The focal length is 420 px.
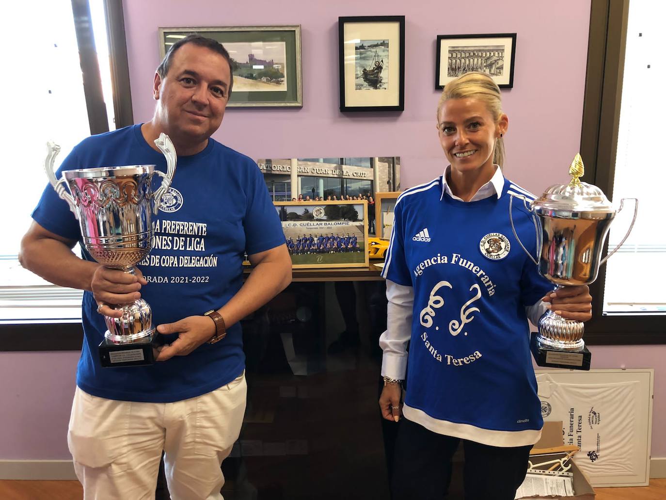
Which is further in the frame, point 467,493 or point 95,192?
point 467,493

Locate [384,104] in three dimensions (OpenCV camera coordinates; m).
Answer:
(0.21, -0.58, 1.69)

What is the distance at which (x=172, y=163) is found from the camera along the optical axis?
97cm

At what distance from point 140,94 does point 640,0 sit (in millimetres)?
2008

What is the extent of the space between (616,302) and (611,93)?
2.96 ft

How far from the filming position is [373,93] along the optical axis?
66.2 inches

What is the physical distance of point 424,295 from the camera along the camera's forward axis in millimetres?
1033

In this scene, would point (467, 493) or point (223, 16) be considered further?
point (223, 16)

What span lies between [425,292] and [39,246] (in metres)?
0.94

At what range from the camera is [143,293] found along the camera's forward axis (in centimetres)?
105

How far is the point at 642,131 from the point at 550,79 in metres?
0.46

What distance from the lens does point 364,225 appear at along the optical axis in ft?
4.88

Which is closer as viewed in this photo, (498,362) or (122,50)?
(498,362)

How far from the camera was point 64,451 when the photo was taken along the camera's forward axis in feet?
6.40

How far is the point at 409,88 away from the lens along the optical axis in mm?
1688

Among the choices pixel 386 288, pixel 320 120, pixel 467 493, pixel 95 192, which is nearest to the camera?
pixel 95 192

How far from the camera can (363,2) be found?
163 centimetres

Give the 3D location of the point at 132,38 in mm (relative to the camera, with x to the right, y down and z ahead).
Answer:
(-793, -834, 1662)

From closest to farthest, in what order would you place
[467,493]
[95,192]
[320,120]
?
[95,192], [467,493], [320,120]

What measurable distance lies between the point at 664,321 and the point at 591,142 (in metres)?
0.86

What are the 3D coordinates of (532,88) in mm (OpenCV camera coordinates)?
(797, -647, 1683)

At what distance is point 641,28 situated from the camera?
1656 mm

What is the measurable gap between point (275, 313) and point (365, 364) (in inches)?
15.1
